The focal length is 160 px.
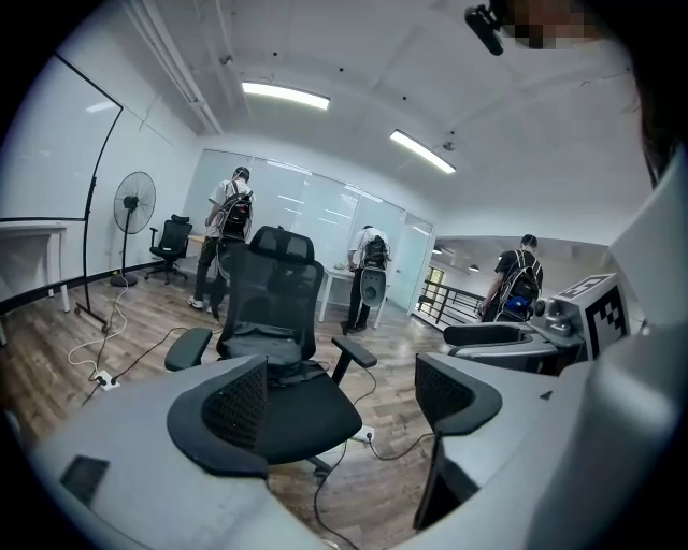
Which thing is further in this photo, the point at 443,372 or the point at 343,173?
the point at 343,173

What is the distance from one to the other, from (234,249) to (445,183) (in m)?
4.388

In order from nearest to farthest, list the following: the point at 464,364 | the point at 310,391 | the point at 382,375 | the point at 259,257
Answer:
the point at 464,364 → the point at 310,391 → the point at 259,257 → the point at 382,375

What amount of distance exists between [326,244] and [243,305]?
8.537ft

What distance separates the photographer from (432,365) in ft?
0.223

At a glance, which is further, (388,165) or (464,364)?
(388,165)

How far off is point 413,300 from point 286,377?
402.1cm

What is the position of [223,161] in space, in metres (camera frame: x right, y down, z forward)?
(-2.321, -2.210, 2.304)

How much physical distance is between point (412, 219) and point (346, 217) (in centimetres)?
170.9

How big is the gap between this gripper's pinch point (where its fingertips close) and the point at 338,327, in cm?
235.6

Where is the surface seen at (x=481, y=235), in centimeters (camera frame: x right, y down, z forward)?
(280.7, -82.4, 268.2)

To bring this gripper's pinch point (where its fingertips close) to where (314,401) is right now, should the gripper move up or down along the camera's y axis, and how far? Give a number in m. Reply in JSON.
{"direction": "down", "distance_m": 0.418}

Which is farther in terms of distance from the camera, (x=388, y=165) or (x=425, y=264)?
(x=425, y=264)

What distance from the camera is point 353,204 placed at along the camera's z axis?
10.437 ft

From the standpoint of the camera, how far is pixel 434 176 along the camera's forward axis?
3130 mm

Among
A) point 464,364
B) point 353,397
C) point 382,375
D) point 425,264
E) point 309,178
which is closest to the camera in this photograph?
point 464,364

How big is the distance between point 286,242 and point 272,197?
2476mm

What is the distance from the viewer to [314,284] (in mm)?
949

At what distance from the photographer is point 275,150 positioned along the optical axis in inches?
100.53

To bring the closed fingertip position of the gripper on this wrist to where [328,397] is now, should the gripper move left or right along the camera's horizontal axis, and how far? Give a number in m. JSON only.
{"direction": "left", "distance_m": 0.067}

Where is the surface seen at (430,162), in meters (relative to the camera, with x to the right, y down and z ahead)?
(1.826, -2.389, 2.760)

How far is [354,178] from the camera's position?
10.080 ft

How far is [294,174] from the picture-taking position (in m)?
2.761

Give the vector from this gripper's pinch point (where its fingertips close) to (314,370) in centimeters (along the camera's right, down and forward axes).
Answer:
(-14.5, 38.9, 58.2)

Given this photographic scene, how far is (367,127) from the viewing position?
249.0cm

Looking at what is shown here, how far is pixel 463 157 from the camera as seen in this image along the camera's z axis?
2.369 meters

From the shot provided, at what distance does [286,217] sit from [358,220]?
144.7cm
